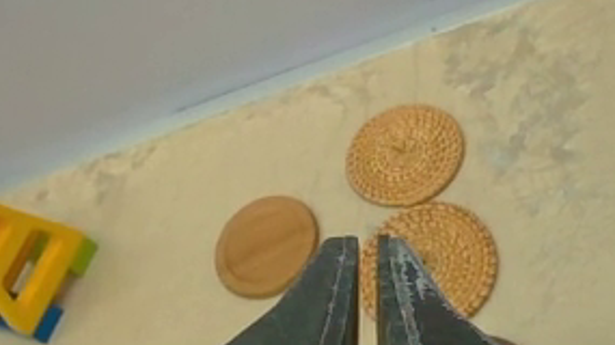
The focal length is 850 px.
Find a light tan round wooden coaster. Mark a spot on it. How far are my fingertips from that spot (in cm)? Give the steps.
Where the fingertips would meet: at (362, 251), depth ≈ 14.9 cm
Light tan round wooden coaster: at (279, 223), depth ≈ 69.9 cm
Forward = object depth - fingertip depth = 69.9 - 14.9 = 55.0 cm
Right of the fingertips ≈ -7.4 cm
Down from the fingertips ≈ 4.3 cm
Straight-line distance = √(forward² + right² + down²) = √(55.0² + (-7.4)² + 4.3²) = 55.7 cm
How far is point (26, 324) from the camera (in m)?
0.694
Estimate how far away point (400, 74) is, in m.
0.751
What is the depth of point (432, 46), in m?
0.757
